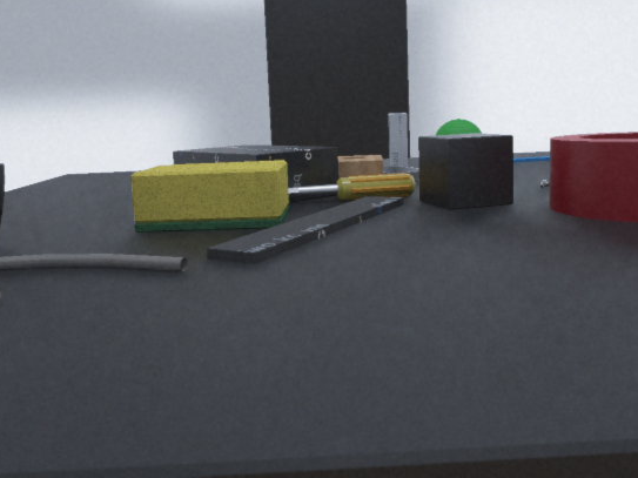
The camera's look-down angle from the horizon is 11 degrees.
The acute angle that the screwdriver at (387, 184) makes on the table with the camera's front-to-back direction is 81 degrees.
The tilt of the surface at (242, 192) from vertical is 0 degrees.
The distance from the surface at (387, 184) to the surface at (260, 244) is 207 mm.
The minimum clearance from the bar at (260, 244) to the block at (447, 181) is 19 mm.
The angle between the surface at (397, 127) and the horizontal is 90 degrees.
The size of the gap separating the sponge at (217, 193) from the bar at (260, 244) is 11 mm.
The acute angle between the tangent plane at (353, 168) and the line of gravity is 0 degrees.
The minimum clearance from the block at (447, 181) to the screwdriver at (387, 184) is 20 mm.
